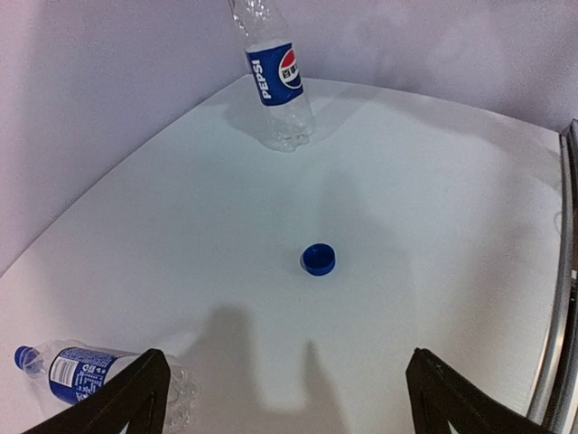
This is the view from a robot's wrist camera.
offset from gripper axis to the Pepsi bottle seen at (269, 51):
Left by 2.1 centimeters, then up by 11.9 centimeters
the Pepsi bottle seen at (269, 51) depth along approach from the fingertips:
29.8 centimeters
